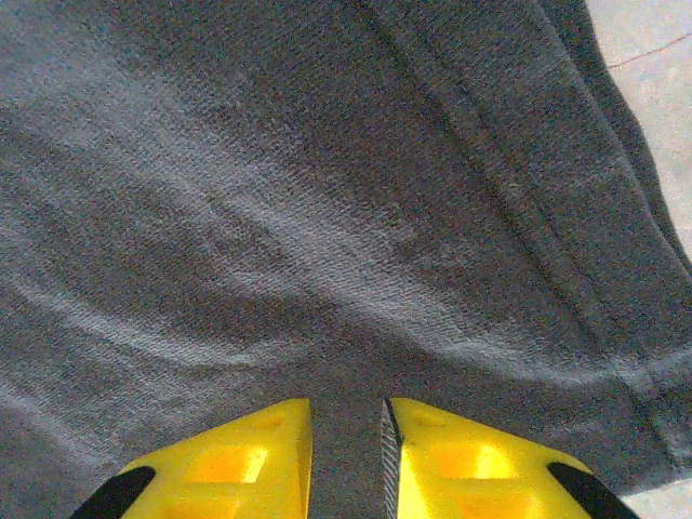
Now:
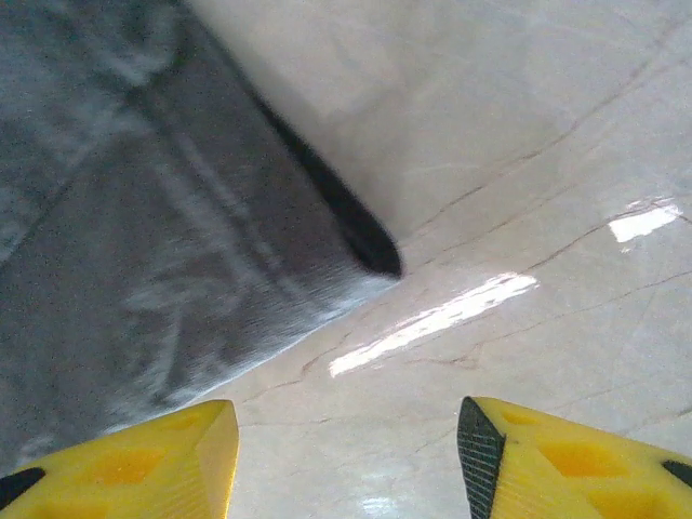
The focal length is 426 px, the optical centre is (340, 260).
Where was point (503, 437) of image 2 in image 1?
on the gripper
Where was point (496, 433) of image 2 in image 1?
on the gripper
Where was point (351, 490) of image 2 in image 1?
out of view
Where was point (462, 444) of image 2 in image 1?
on the gripper
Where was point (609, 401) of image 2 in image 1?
out of view
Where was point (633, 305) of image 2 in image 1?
out of view
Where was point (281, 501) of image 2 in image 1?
out of view
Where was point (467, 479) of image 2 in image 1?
on the gripper
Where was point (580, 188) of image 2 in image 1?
out of view
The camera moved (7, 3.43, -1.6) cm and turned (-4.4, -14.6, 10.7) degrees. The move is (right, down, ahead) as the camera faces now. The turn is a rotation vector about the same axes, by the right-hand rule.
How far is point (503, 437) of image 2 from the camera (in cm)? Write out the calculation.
In image 1: it moves with the camera, so can't triangulate
Depth by eye ≈ 7.0 cm
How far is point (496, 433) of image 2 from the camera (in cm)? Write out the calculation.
In image 1: it moves with the camera, so can't triangulate
Depth by eye ≈ 7.2 cm
